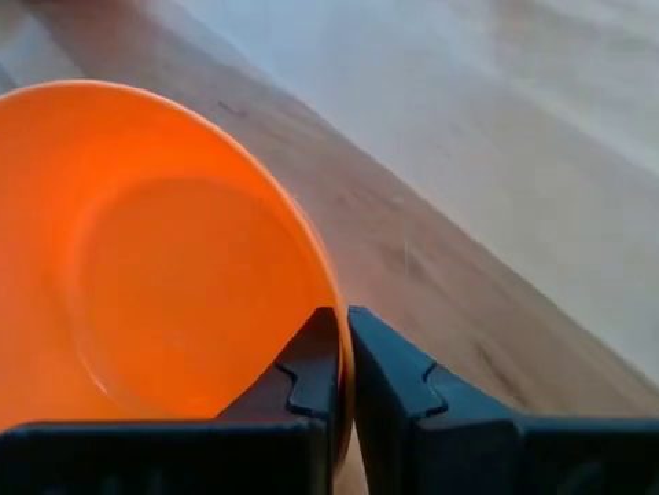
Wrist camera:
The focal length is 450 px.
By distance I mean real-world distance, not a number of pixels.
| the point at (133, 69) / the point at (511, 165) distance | 6.8 inches. |
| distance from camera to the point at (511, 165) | 5.6 inches. |
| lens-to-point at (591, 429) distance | 1.5 inches. |
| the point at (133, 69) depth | 8.3 inches. |
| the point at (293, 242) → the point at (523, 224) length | 2.7 inches. |
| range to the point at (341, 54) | 6.8 inches. |
